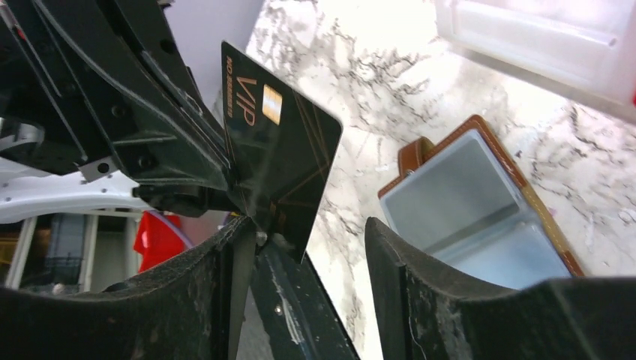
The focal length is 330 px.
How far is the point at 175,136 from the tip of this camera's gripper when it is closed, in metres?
0.075

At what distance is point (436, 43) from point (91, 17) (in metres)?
0.232

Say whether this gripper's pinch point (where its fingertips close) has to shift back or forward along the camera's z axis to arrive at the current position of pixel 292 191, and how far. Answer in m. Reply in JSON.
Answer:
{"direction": "back", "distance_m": 0.027}

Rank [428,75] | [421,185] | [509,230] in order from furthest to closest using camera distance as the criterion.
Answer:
[428,75], [421,185], [509,230]

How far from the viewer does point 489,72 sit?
0.223 meters

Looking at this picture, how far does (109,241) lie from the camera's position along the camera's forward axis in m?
2.224

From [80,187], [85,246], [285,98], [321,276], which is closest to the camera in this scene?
[285,98]

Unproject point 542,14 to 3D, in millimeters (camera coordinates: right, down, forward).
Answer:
(138, -104, 199)

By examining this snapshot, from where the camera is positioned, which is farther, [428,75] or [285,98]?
[428,75]

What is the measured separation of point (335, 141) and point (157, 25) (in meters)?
0.131

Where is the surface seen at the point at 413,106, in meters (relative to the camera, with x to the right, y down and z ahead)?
(0.078, -0.063, 0.271)

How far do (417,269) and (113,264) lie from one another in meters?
2.532

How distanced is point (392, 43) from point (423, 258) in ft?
0.849

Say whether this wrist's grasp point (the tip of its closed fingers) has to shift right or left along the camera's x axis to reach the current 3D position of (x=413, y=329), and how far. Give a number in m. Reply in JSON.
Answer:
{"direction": "right", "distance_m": 0.026}

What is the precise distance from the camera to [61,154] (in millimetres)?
264

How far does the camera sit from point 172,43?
0.550 ft

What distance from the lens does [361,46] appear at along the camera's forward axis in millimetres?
335

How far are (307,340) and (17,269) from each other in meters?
2.270

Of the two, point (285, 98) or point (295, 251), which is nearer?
point (285, 98)

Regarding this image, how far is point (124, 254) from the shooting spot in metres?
2.216

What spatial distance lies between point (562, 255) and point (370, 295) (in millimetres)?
154

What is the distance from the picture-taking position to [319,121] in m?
0.095

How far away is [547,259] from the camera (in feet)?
0.558

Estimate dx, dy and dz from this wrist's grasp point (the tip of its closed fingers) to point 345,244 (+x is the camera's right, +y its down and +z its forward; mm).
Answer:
(30, 42, 167)

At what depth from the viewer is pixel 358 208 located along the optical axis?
308 millimetres

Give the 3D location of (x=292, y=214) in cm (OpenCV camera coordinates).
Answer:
(-1.1, 1.3, 13.0)

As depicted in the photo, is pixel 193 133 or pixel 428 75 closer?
pixel 193 133
